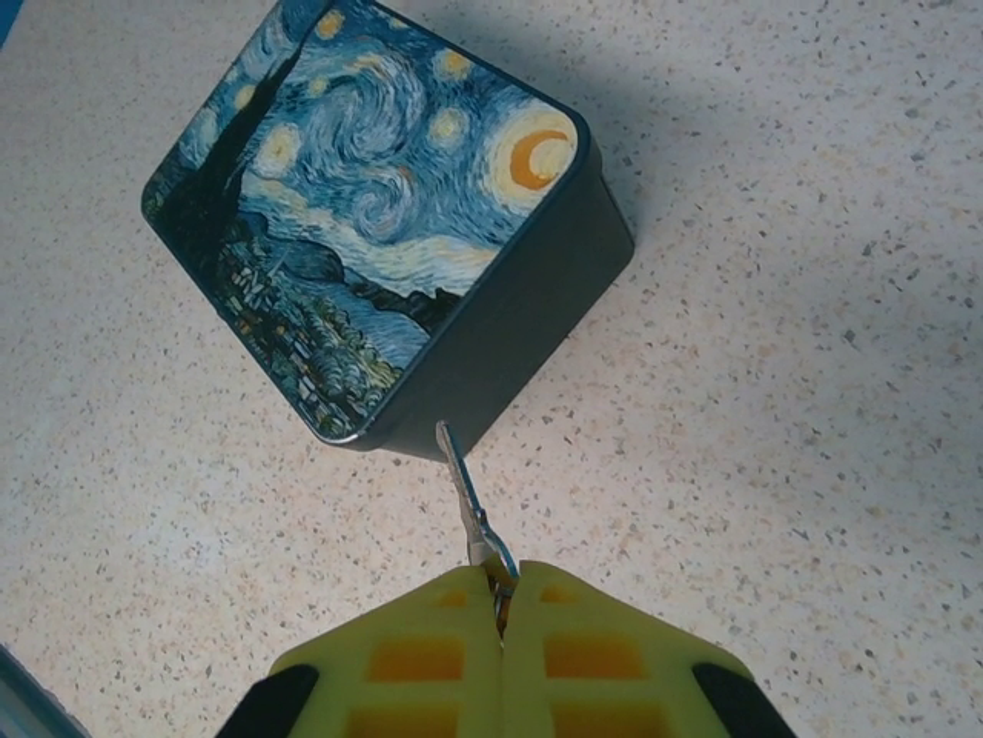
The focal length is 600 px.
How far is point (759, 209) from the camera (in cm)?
22.4
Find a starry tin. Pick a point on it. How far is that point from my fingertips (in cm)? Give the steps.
Where the fingertips would meet: pixel (502, 598), depth ≈ 9.3 cm
Starry tin: pixel (397, 222), depth ≈ 19.8 cm
Forward = object depth - fingertip depth = 19.8 - 9.3 = 10.5 cm
Right of the fingertips ≈ -3.3 cm
Down from the fingertips ≈ -8.5 cm
Distance = √(forward² + right² + down²) = √(10.5² + (-3.3)² + (-8.5)²) = 13.9 cm
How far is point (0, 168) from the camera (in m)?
0.487
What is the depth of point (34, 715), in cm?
32.1
